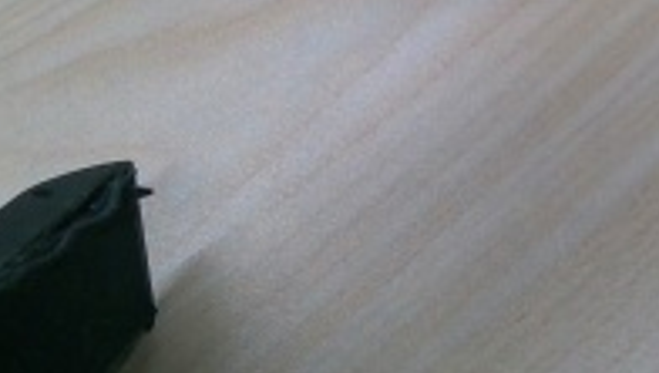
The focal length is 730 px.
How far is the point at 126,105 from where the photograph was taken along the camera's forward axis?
119 millimetres

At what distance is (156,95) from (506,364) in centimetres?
6.7

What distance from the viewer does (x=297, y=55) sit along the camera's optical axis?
0.391 ft

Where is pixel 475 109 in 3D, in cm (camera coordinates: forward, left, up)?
(11.2, -2.3, 1.2)

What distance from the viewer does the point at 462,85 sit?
113 millimetres

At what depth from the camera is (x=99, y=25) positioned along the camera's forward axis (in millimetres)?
126

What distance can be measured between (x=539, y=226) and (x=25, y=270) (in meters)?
0.066

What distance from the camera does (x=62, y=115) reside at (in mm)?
120

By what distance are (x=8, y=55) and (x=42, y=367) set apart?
0.231 ft

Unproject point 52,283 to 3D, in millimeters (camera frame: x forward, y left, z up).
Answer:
(74, 26, -9)

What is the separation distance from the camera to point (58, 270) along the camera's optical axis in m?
0.075

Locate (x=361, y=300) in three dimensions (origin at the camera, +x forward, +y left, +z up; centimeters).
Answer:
(10.2, -0.5, -1.6)

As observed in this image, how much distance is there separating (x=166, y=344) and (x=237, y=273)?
1.3cm

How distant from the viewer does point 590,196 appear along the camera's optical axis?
0.341 feet

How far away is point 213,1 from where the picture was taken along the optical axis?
0.125 meters

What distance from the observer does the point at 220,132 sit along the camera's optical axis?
115 mm

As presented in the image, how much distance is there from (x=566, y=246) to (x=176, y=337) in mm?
56
